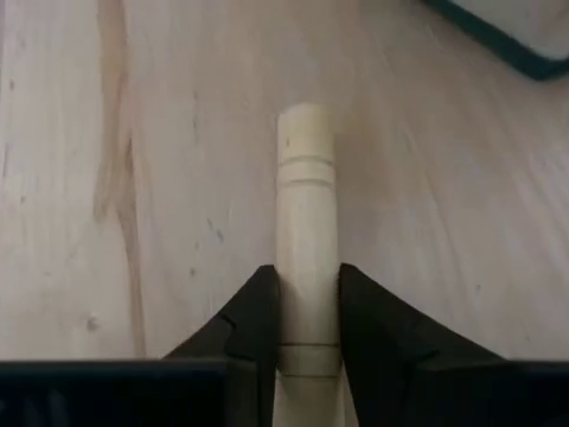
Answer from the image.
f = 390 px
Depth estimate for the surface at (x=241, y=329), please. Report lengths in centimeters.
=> Close to 6.8 centimeters.
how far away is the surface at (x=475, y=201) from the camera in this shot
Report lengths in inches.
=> Depth: 4.5 inches.
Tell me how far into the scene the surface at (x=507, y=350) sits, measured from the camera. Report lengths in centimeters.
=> Depth: 10.3 centimeters.
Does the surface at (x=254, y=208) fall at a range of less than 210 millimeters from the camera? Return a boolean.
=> True
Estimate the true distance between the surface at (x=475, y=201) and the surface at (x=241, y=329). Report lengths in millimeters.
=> Roughly 82 millimeters in a straight line.
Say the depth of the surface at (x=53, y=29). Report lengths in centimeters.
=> I'd say 12.7 centimeters.
